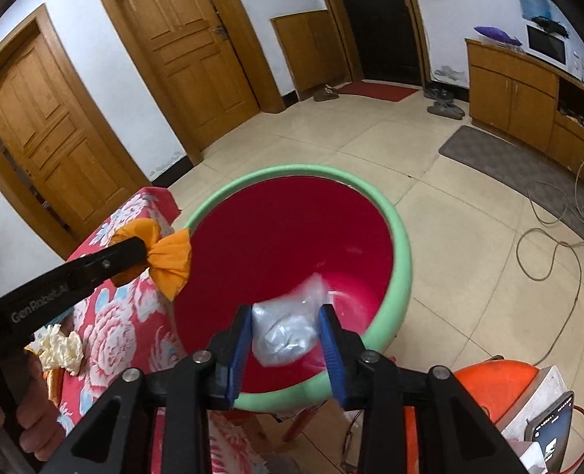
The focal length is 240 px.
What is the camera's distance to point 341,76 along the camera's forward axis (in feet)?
7.093

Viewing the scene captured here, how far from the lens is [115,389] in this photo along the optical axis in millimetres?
49

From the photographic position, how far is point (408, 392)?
2.45 inches

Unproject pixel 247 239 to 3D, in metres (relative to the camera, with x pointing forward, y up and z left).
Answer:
(0.318, -0.004, 0.058)

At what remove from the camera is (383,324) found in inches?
5.09

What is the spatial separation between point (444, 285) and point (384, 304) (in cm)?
66.0

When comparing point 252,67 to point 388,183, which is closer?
point 388,183

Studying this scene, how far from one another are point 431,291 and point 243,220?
62.0 cm

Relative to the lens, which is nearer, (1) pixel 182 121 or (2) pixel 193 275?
(2) pixel 193 275

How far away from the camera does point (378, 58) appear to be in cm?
187.1

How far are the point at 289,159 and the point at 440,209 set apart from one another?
88.3 cm

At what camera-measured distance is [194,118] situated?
1.785m

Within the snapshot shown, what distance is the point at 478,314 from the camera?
537 millimetres

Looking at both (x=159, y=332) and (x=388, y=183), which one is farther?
(x=388, y=183)

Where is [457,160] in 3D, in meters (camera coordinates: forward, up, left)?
(0.967, 0.393, -0.825)

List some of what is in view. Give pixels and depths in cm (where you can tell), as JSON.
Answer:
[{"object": "red floral cloth", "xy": [123, 331], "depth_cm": 17.8}, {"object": "phone", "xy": [552, 429]}, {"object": "orange stool", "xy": [493, 379]}, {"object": "crumpled orange wad", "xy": [171, 265], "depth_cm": 14.9}]

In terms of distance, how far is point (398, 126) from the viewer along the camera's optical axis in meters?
1.317

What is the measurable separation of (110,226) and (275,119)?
74.01 inches
